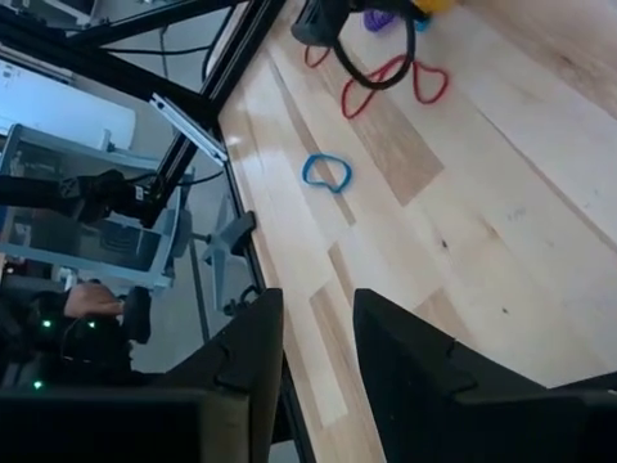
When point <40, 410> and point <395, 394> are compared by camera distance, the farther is point <395, 394>.
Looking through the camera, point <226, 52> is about 26 inches away.
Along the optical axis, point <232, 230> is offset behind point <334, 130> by 4 inches.
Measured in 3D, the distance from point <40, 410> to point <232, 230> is 20 inches.
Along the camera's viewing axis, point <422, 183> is 13 inches out.
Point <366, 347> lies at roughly 4 inches from the camera.
